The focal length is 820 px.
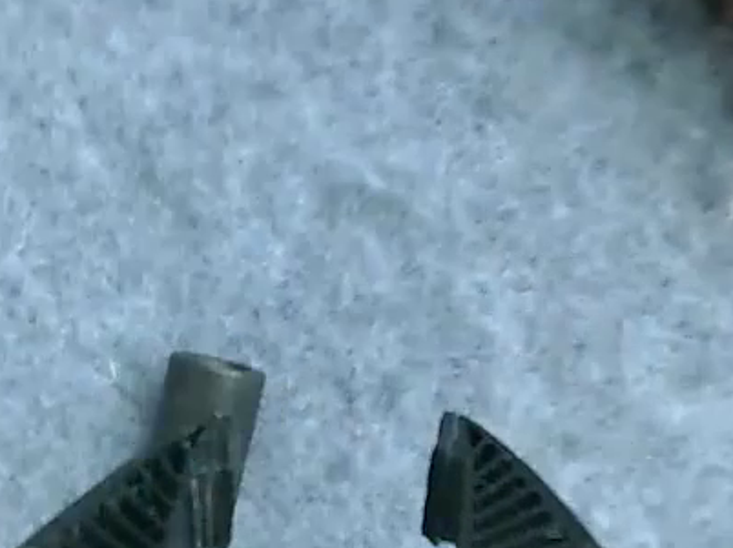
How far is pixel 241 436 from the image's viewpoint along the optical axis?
152 mm

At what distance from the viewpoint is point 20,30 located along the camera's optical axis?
6.36 inches

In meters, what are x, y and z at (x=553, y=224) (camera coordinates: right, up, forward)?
(0.035, 0.009, 0.156)

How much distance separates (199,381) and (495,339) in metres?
0.055

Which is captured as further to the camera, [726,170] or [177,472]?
[726,170]

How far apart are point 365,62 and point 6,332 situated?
0.088 m

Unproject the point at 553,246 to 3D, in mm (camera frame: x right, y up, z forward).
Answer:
(35, 5, 156)

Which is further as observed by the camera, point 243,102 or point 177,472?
point 243,102

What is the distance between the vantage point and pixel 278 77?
159 millimetres

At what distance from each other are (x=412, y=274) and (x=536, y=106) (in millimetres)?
39

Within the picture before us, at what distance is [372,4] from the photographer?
0.160m

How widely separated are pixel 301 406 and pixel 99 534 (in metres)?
0.065

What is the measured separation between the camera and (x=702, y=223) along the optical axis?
15.6 centimetres

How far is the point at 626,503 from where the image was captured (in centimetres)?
15.3

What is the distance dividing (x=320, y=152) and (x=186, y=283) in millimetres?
36

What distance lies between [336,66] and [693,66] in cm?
6.6

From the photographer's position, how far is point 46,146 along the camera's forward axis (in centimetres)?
16.0

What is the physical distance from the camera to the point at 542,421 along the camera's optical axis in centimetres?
15.4

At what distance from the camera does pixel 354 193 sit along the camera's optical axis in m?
0.157

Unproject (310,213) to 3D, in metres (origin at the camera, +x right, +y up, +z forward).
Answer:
(-0.011, 0.012, 0.157)
